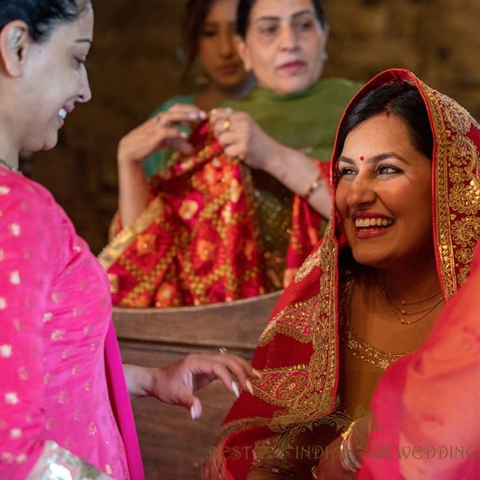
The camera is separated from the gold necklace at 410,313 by 6.6 feet.
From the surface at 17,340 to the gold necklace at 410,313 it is 2.1 feet.
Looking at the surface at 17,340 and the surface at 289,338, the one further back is the surface at 289,338.
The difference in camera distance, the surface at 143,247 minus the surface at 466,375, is 3.6 feet.
